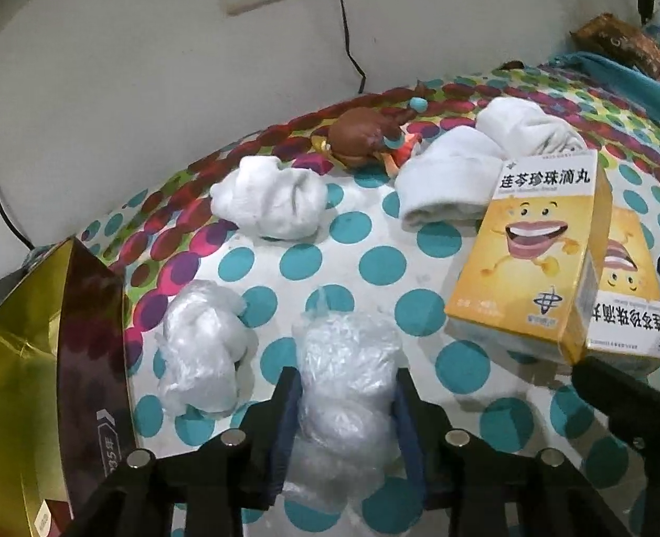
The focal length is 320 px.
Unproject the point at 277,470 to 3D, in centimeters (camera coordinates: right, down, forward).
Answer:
(-1.4, 5.2, 7.1)

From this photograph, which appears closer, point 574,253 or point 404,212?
point 574,253

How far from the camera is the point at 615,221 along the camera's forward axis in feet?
0.368

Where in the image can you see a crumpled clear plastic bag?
(345, 379)

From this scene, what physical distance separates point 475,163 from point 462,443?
12.3 centimetres

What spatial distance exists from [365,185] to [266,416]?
0.155 meters

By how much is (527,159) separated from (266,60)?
8.59 inches

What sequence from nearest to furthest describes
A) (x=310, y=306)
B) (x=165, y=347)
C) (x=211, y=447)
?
(x=211, y=447) < (x=165, y=347) < (x=310, y=306)

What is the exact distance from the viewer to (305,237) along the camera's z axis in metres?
0.186

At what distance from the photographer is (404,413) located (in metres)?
0.090

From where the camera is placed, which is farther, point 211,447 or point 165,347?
point 165,347

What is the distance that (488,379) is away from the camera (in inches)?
4.69

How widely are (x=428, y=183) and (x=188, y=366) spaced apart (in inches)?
5.39

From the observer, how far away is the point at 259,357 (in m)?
0.149

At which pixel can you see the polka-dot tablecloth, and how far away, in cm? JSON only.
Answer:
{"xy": [329, 264], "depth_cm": 17.1}

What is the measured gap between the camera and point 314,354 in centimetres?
10.6

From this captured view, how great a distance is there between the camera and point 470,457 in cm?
6.3

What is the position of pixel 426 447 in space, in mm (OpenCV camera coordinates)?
(25, 46, 71)

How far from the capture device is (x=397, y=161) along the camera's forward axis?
0.183 m
